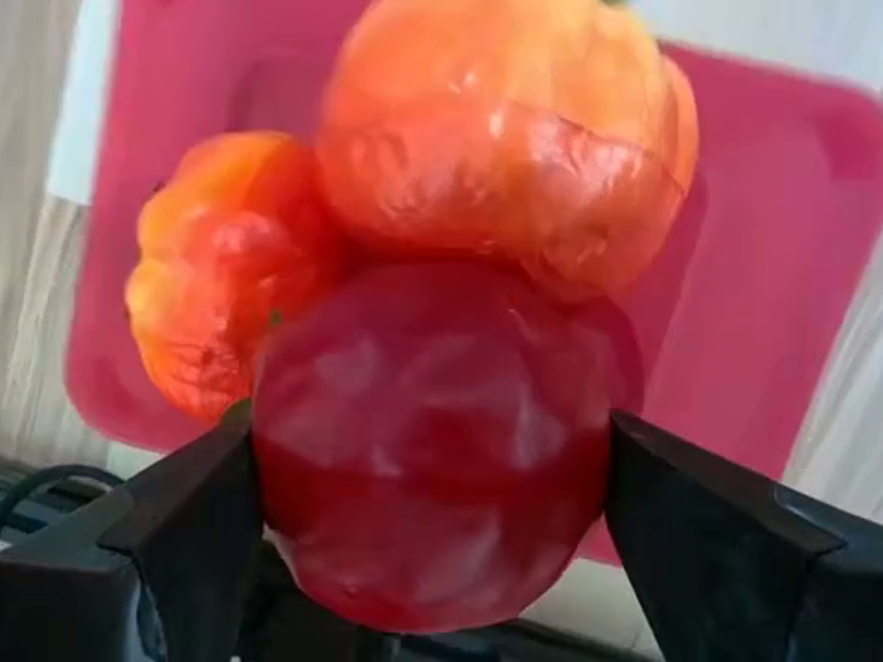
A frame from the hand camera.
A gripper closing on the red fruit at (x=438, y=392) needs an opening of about 6 cm.
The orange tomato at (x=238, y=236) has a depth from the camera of 14 cm.
